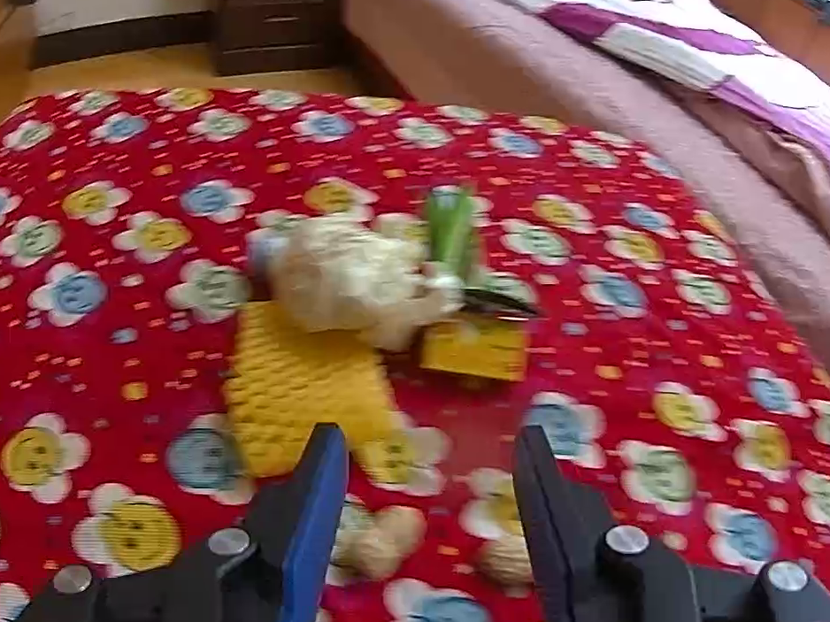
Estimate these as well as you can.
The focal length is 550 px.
> Measuring each object's horizontal distance from the right edge of the image, which is farther, the flat yellow packet at (x=473, y=349) or the crumpled white wad?
a. the flat yellow packet
b. the crumpled white wad
b.
> Looking at this photo, which side of the crumpled white wad holds the flat yellow packet at (x=473, y=349), right or left?
a. right
b. left
a.
> Rotating the picture 90 degrees counterclockwise, which would sit farther right, the upright green wrapper or the flat yellow packet at (x=473, y=349)?
a. the upright green wrapper
b. the flat yellow packet
b.
